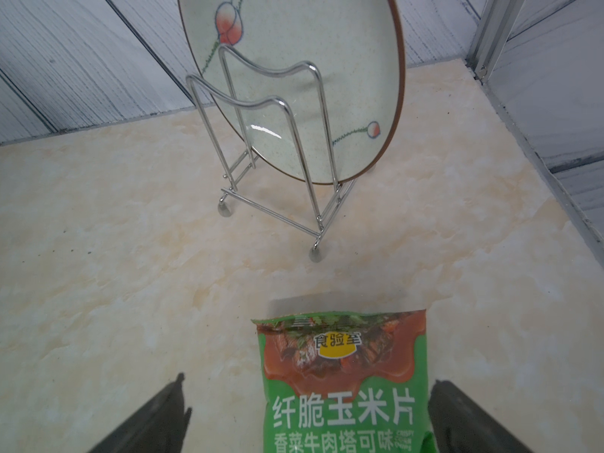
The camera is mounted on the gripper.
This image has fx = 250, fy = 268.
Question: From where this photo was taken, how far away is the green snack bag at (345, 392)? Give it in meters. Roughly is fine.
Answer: 0.14 meters.

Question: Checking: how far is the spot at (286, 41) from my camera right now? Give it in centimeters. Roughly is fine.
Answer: 18 centimeters.

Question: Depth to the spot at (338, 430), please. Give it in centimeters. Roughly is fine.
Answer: 13 centimeters.

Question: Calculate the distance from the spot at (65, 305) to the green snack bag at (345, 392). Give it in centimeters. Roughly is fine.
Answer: 28 centimeters.

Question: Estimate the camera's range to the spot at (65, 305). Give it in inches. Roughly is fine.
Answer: 10 inches.

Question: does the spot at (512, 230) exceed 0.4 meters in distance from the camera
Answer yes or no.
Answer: No.

